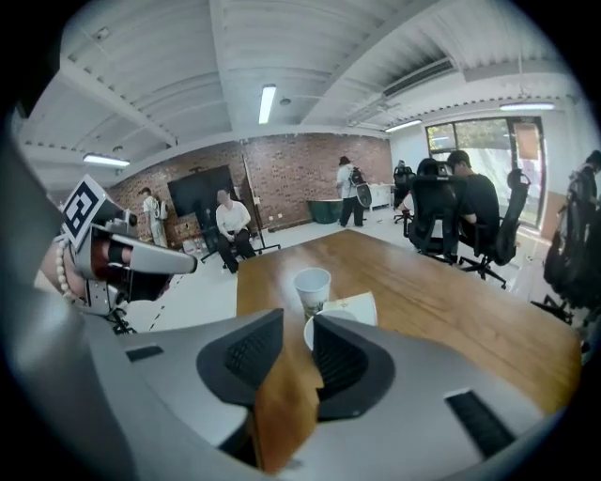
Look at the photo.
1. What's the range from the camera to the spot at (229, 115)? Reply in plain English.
Looks like 2.04 m.
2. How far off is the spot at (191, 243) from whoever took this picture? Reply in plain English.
2.76 m or so.
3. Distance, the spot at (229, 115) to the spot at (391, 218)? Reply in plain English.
Close to 4.17 m.
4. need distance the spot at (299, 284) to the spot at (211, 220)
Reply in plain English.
Around 2.90 m, point to point.
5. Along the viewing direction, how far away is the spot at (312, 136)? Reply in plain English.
Somewhere near 3.36 m.
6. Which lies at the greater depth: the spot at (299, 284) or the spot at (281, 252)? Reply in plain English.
The more distant is the spot at (281, 252).
